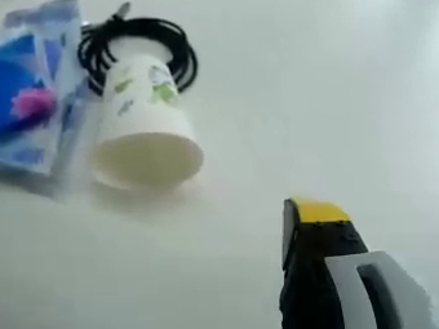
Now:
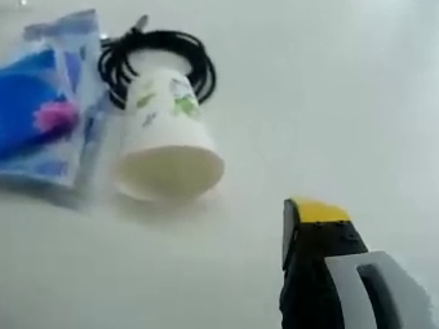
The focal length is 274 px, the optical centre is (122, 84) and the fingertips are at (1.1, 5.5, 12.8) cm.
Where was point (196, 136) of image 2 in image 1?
[174, 124]
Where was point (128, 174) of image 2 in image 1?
[105, 162]
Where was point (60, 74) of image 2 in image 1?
[38, 60]
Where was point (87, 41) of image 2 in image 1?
[68, 28]
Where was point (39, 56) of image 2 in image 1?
[18, 41]
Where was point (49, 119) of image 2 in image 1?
[27, 105]
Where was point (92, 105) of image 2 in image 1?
[71, 92]
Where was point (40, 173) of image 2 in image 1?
[18, 160]
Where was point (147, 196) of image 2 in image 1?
[124, 185]
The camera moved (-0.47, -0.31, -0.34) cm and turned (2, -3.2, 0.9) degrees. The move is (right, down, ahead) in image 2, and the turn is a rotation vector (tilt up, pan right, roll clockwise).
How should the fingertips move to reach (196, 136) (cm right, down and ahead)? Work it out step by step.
In image 1: (174, 124)
Lens distortion: small
Corrected for the turn = (174, 124) rotated by (-2, 3.2, -0.9) degrees = (191, 133)
Shift in x = 191 - 196 = -5 px, too small to triangulate
Depth ~ 14.8 cm
Right of the camera ~ 4.1 cm
Down from the camera ~ 3.0 cm
From the fingertips = (right, down, depth) - fingertips = (4.1, 3.0, 14.8) - (1.1, 5.5, 12.8) = (3.0, -2.5, 2.0) cm
Between the fingers? no
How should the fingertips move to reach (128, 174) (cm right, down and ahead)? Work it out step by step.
In image 1: (105, 162)
Lens distortion: small
Corrected for the turn = (105, 162) rotated by (-2, 3.2, -0.9) degrees = (122, 172)
Shift in x = 122 - 128 = -6 px, too small to triangulate
Depth ~ 16.0 cm
Right of the camera ~ 0.3 cm
Down from the camera ~ 5.5 cm
From the fingertips = (right, down, depth) - fingertips = (0.3, 5.5, 16.0) - (1.1, 5.5, 12.8) = (-0.8, 0.0, 3.2) cm
Between the fingers? no
